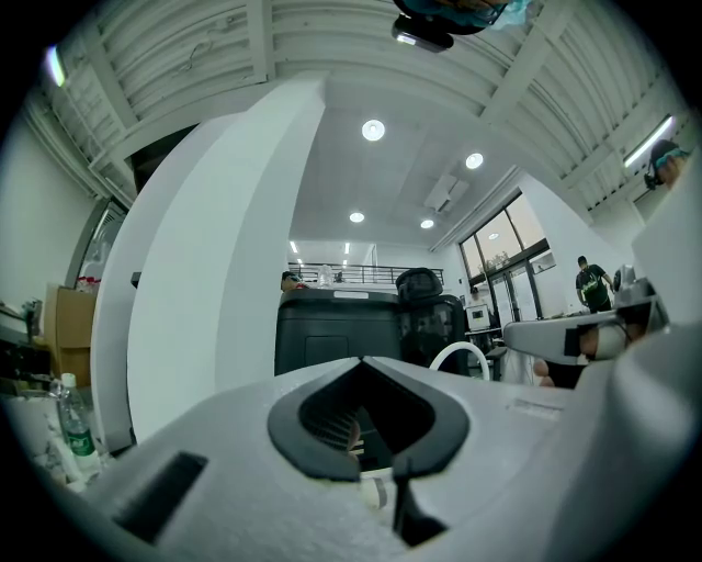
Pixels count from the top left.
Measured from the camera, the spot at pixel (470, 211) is 5.12 metres away.
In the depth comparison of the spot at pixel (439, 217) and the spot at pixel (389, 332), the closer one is the spot at pixel (389, 332).
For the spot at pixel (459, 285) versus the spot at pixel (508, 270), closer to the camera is the spot at pixel (508, 270).
